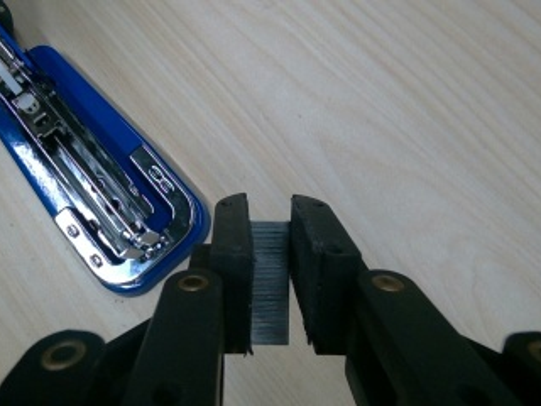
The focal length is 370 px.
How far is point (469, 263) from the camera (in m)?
0.163
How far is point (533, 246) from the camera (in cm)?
16.3
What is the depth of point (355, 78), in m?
0.184
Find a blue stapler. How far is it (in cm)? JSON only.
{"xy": [127, 212], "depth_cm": 16.5}
